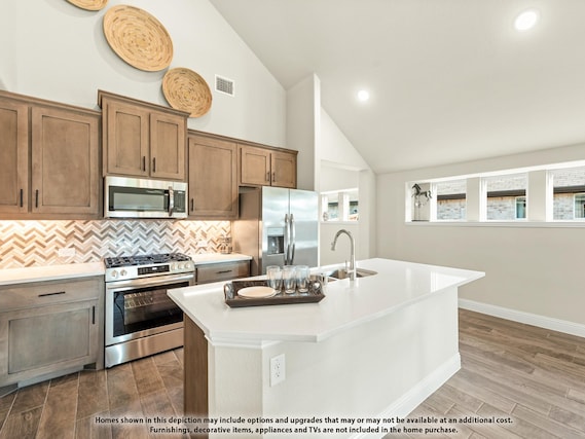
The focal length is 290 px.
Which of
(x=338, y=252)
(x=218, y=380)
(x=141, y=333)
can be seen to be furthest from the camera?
(x=338, y=252)

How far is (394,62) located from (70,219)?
367 cm

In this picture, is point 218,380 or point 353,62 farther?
point 353,62

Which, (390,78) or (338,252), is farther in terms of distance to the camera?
(338,252)

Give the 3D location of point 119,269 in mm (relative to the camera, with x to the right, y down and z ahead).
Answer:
(-1515, 443, 2578)

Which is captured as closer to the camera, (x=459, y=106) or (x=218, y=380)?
(x=218, y=380)

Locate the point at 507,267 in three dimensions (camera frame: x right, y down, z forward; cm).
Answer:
(281, 63, 361)

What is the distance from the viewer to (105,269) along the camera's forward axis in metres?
2.55

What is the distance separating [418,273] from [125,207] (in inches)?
107

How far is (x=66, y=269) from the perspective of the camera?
8.46 ft

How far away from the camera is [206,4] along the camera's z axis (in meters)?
3.72

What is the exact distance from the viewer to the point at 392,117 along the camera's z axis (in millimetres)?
3872

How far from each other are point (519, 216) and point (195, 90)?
14.7 feet

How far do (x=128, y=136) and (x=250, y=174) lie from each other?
1.41m

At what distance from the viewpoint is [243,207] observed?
3.59 metres

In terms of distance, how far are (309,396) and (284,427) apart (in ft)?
0.60

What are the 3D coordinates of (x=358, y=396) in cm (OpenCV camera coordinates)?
(39, 103, 164)

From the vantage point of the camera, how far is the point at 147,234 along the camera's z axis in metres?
3.33

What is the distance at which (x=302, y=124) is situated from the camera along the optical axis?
13.4ft

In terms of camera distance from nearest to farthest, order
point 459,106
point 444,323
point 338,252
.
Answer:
point 444,323 < point 459,106 < point 338,252

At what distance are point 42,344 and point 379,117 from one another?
4.35 metres

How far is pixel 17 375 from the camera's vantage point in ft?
7.35

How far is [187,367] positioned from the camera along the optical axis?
66.5 inches
